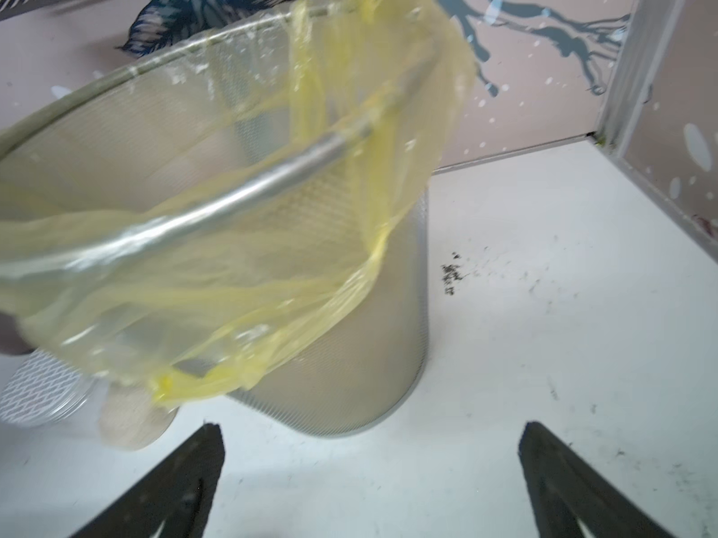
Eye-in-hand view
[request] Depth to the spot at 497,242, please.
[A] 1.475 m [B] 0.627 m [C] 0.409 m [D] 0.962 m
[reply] C
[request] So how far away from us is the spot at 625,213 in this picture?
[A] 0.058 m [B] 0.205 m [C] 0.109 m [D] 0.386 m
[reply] D
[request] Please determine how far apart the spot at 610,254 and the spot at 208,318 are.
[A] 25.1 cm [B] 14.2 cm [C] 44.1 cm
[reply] C
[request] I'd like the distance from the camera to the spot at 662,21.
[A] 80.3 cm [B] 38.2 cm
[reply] B
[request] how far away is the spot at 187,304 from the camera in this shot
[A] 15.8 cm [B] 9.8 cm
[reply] B
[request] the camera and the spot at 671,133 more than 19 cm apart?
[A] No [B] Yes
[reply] B
